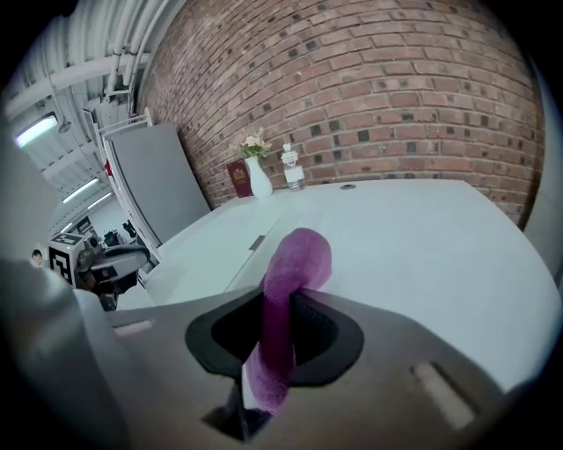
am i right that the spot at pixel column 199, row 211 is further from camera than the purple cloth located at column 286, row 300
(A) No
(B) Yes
(B) Yes
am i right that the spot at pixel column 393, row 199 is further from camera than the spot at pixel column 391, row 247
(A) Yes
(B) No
(A) Yes
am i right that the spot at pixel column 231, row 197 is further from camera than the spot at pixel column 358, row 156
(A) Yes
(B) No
(A) Yes
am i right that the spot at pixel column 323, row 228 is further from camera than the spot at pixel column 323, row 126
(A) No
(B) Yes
(A) No
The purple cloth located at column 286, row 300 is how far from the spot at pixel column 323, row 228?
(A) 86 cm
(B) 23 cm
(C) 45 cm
(B) 23 cm
